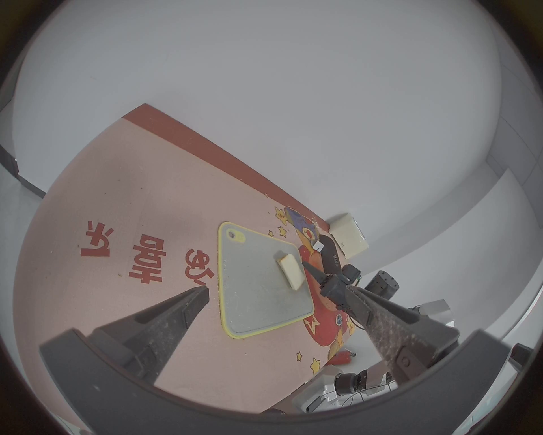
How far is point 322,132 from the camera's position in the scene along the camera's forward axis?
0.415 meters

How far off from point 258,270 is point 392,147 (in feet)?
2.291

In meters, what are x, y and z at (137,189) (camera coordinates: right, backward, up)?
(-0.197, -0.171, 0.040)

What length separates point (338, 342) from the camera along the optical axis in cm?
32.7

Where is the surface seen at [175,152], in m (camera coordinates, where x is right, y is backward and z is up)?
(-0.200, -0.262, 0.134)

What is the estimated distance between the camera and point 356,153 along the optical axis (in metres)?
0.493

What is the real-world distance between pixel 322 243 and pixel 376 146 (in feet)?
1.460

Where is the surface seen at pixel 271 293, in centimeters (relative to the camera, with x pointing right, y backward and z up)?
(0.1, -26.2, -14.6)

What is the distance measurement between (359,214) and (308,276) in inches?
26.62

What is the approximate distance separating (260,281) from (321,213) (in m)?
0.616

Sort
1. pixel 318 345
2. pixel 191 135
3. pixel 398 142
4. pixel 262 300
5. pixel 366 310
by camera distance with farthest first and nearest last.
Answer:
pixel 398 142
pixel 191 135
pixel 318 345
pixel 262 300
pixel 366 310

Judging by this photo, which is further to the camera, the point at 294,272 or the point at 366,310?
the point at 294,272

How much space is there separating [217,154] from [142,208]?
0.263 metres

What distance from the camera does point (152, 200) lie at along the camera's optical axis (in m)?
0.184

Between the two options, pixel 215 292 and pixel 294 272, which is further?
pixel 294 272

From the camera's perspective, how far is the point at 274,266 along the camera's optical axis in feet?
1.023

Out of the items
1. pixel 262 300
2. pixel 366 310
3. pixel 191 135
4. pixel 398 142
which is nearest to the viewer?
pixel 366 310

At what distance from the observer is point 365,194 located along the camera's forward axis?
27.88 inches

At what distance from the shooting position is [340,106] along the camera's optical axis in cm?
34.6

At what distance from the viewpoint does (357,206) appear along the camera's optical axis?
0.778m

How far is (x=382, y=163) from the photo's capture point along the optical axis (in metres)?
0.548

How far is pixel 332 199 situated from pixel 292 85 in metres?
0.539
